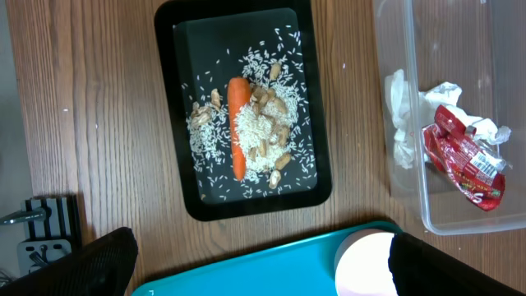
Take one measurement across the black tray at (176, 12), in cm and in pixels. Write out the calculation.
True size: about 20.0 cm
Edges: (170, 113), (319, 94)
Apparent size = sqrt((319 - 170)^2 + (113 - 94)^2) = 150 px
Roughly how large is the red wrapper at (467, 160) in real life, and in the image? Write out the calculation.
True size: about 11.8 cm
Edges: (431, 124), (502, 195)
Apparent size = sqrt((502 - 431)^2 + (195 - 124)^2) = 100 px
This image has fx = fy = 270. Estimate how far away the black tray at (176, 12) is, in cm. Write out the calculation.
Depth = focal length * true size / apparent size = 270 * 20.0 / 150 = 36.0 cm
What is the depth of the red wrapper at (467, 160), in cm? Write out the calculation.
Depth = focal length * true size / apparent size = 270 * 11.8 / 100 = 31.9 cm
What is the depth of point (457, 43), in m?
0.360
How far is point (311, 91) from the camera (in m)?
0.358
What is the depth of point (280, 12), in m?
0.348
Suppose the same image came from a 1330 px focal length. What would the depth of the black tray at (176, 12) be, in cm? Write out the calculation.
Depth = focal length * true size / apparent size = 1330 * 20.0 / 150 = 177.3 cm
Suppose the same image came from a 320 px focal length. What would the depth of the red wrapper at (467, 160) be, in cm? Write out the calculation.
Depth = focal length * true size / apparent size = 320 * 11.8 / 100 = 37.8 cm
